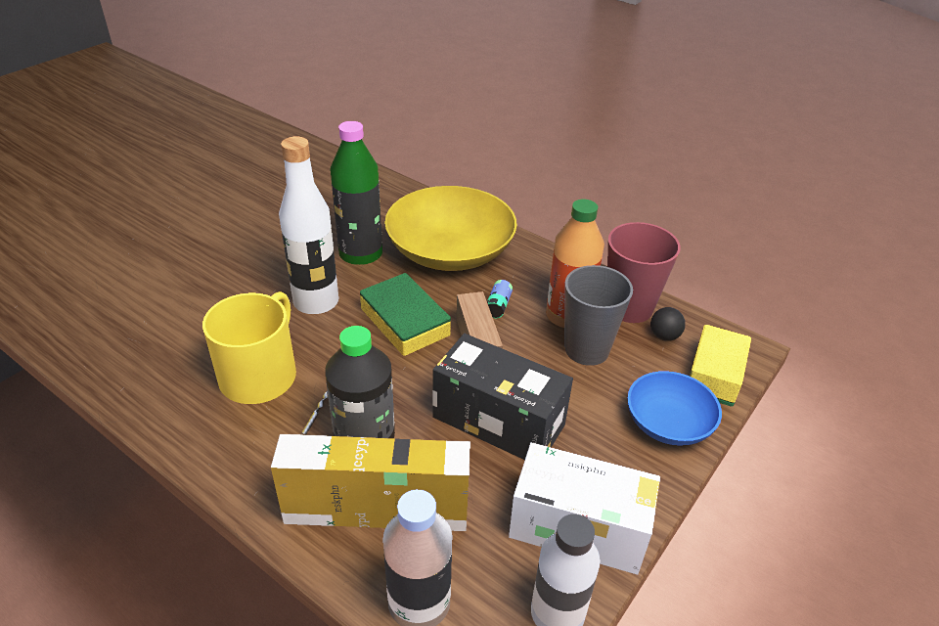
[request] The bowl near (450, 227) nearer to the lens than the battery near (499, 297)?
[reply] no
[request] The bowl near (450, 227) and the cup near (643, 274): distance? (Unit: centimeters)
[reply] 32.8 cm
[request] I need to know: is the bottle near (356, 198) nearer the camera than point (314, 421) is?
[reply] no
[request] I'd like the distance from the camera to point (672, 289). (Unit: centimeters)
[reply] 209.3 cm
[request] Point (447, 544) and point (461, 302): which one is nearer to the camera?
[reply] point (447, 544)
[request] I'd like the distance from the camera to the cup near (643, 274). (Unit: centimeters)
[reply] 91.9 cm
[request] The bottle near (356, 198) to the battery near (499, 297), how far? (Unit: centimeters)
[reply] 22.8 cm
